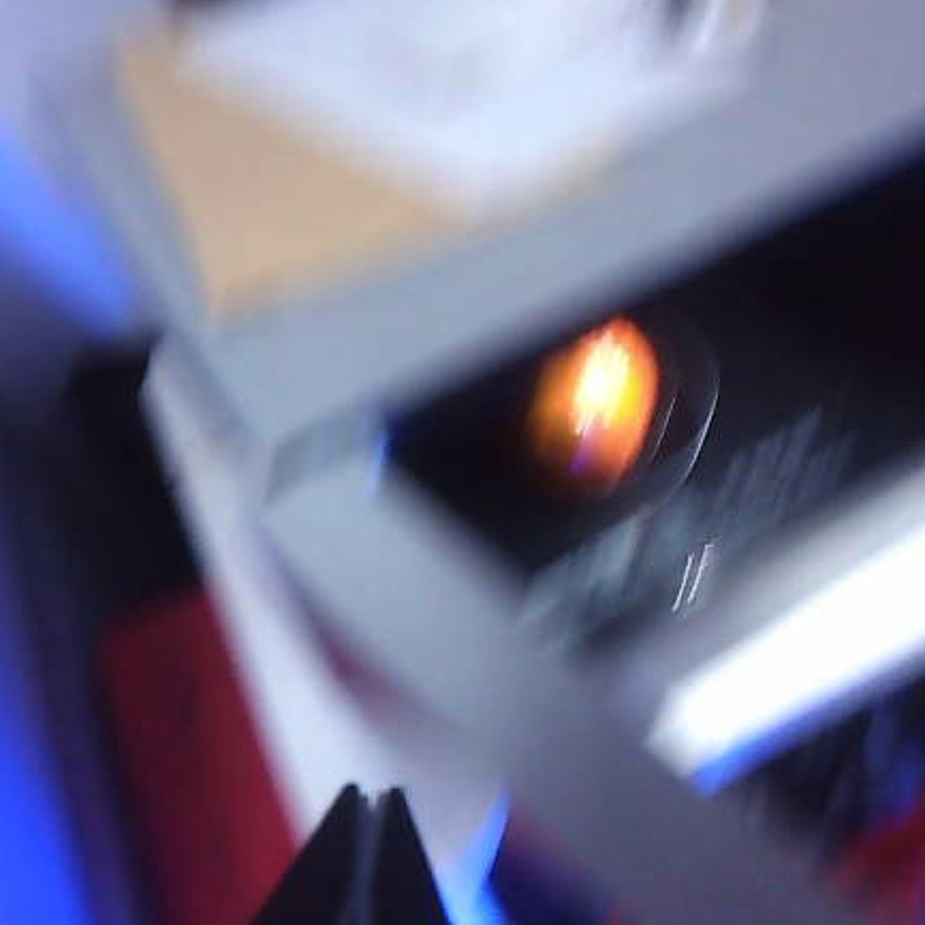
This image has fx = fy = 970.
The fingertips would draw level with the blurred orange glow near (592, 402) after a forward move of 357 mm.
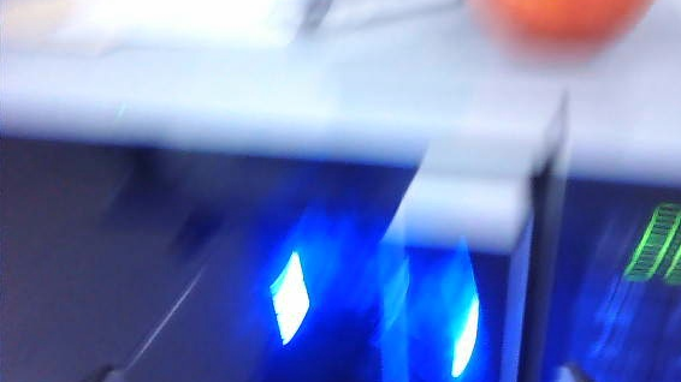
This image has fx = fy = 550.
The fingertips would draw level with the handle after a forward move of 60 mm.
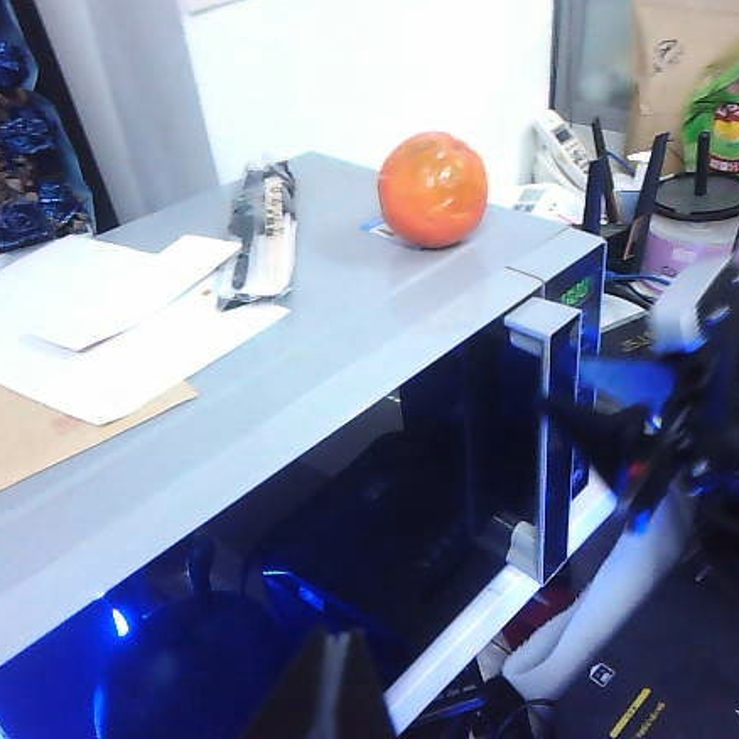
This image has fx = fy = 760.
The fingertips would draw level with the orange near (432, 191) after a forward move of 414 mm.
